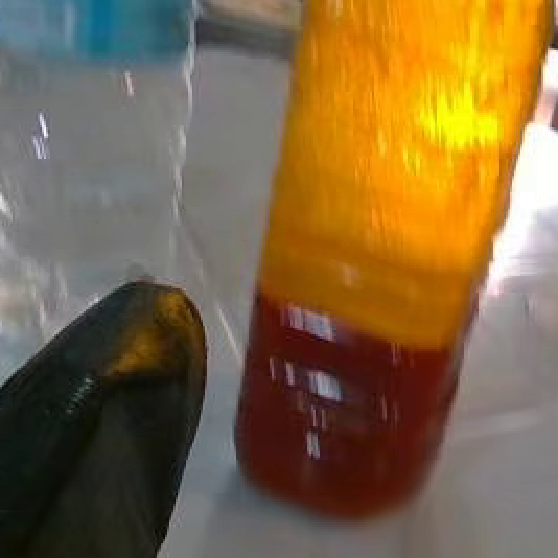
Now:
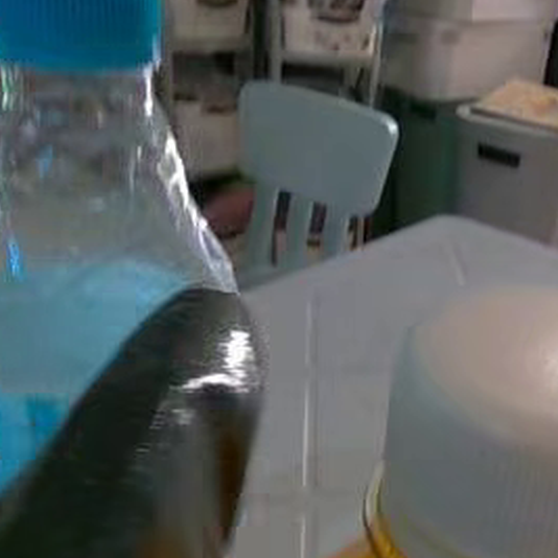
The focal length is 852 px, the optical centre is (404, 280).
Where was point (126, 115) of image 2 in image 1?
out of view
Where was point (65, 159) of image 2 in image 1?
out of view
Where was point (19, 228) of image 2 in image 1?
out of view
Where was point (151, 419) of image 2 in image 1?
on the gripper
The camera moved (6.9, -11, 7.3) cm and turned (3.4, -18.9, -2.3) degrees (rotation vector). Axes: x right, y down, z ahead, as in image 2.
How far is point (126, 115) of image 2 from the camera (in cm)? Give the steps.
Same point in image 1: out of view, so can't triangulate
Depth ≈ 15.6 cm
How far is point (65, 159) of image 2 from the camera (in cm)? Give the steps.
Same point in image 1: out of view, so can't triangulate
Depth ≈ 15.5 cm
